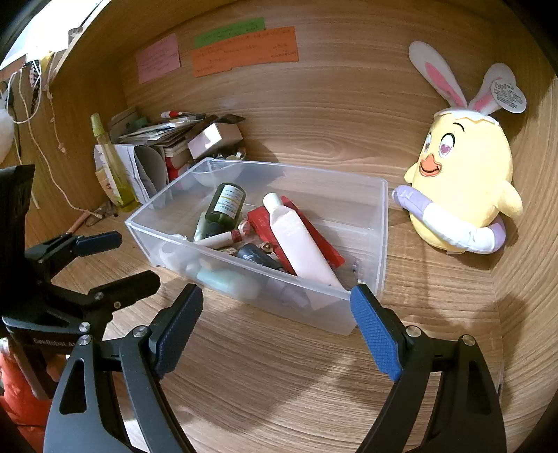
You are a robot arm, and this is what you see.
| the dark green bottle real width | 4.0 cm |
| estimated depth of the dark green bottle | 25.5 cm |
